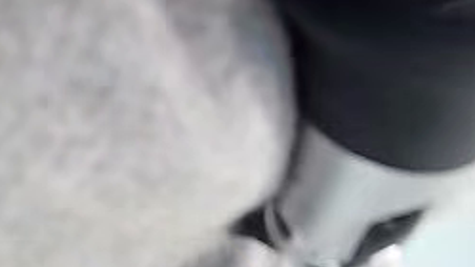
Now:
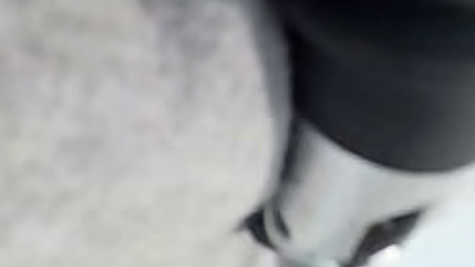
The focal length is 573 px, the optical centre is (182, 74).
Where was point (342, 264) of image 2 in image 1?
on the gripper
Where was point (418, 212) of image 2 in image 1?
on the gripper
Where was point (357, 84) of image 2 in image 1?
on the gripper
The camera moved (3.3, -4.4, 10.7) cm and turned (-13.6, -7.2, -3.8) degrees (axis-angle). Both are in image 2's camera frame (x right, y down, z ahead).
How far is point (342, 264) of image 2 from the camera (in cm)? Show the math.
Match in image 1: it moves with the camera, so can't triangulate
Estimated depth ≈ 8.9 cm
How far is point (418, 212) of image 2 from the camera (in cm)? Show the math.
Match in image 1: it moves with the camera, so can't triangulate
Estimated depth ≈ 7.8 cm
